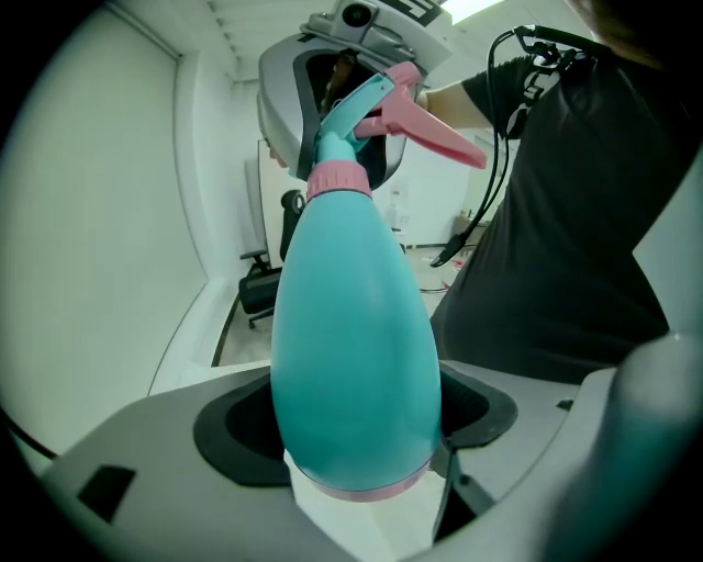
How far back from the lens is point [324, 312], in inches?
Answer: Around 2.6in.
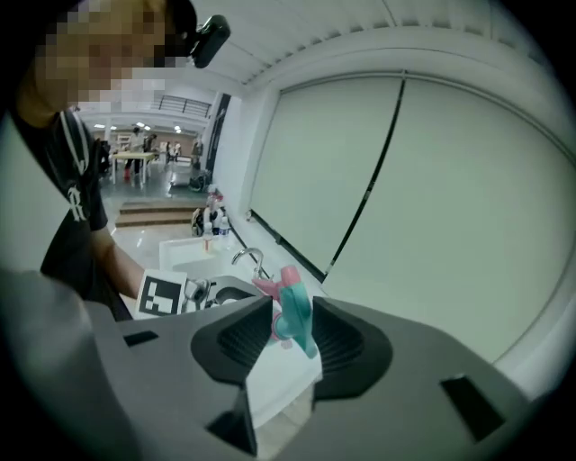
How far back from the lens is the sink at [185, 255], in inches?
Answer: Around 28.0in.
